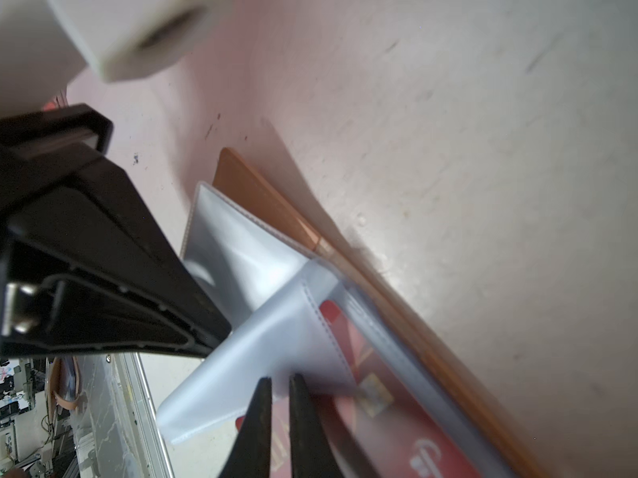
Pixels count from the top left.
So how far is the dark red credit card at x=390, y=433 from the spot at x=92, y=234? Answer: Somewhere around 4.1 inches.
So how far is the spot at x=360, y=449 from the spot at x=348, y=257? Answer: Somewhere around 2.1 inches.
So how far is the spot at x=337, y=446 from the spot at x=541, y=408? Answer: Somewhere around 2.1 inches.
